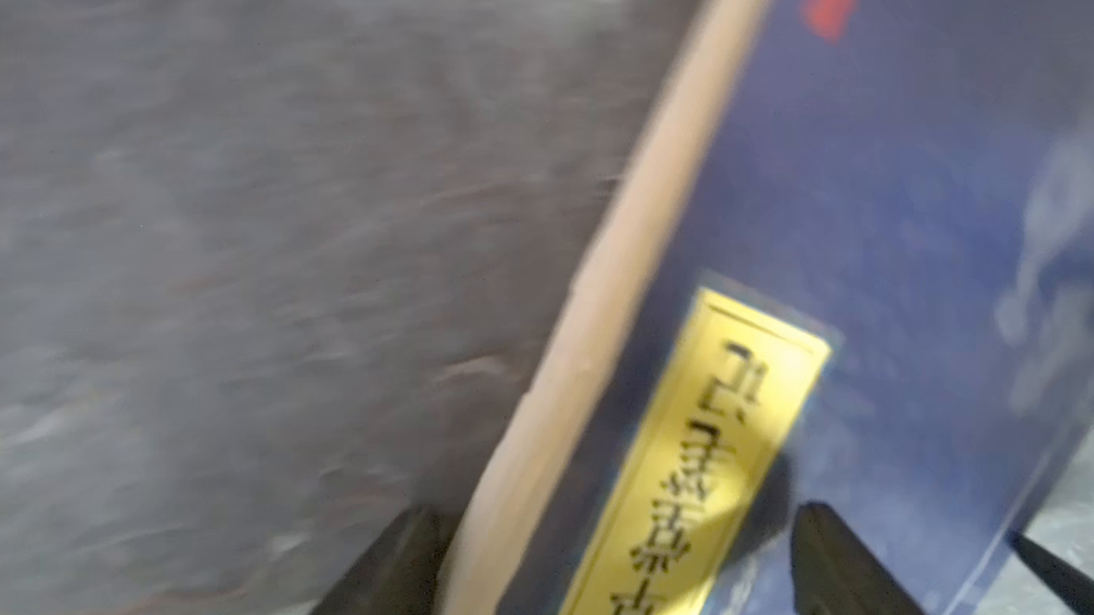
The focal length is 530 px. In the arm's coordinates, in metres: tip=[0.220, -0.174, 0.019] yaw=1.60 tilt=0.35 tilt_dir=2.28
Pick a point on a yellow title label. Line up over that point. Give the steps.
Yellow title label: pixel (692, 468)
Spot straight below the gripper: (601, 546)
Offset right in the picture ~ 0.015 m
Offset up in the picture ~ 0.014 m
Picture right, in the arm's axes = (cos(yaw), sin(yaw)) = (cos(1.60), sin(1.60)) = (-0.029, 1.000)
Picture up, in the arm's axes = (-sin(yaw), cos(yaw)) = (-1.000, -0.029)
Move = offset right * picture right + offset up * picture up = 0.015 * (-0.029, 1.000) + 0.014 * (-1.000, -0.029) = (-0.014, 0.015) m
Goal = tip + move = (0.220, -0.174) + (-0.014, 0.015) = (0.206, -0.159) m
Length of the move = sqrt((-0.014)**2 + 0.015**2) = 0.021 m
Lined up before the move (within 0.02 m)? 0.021 >= 0.02, so no
